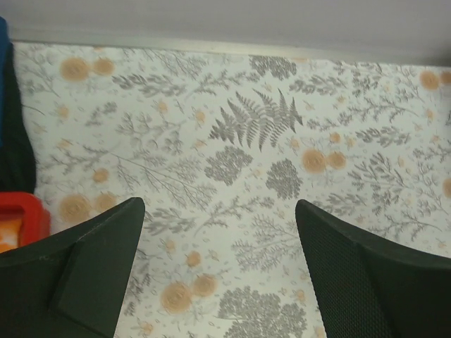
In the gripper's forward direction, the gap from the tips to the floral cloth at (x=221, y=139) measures 22.5 centimetres.
